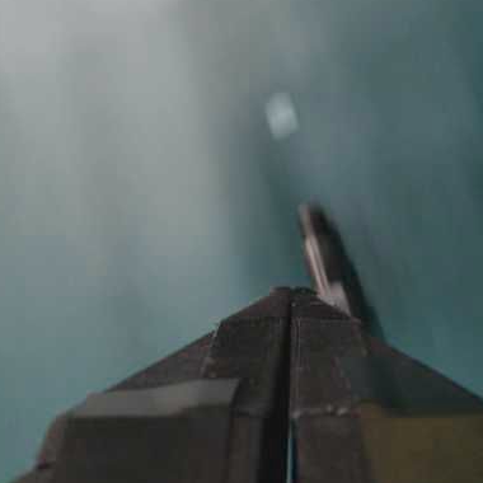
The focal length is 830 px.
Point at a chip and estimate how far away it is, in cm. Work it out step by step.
Location: (281, 113)
Edges: (266, 121), (295, 110)
Size in the image = √((295 - 266)² + (121 - 110)²) = 31 px
Physical size ≈ 1.4 cm
Depth = focal length · physical size / size in the image = 830 · 1.4 / 31 = 37.5 cm
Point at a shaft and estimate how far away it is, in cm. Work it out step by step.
Location: (323, 254)
Edges: (312, 280), (352, 263)
Size in the image = √((352 - 312)² + (280 - 263)²) = 43 px
Physical size ≈ 1.7 cm
Depth = focal length · physical size / size in the image = 830 · 1.7 / 43 = 32.8 cm
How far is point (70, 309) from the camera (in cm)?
34.6
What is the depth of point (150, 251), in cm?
34.6
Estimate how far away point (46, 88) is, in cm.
38.0
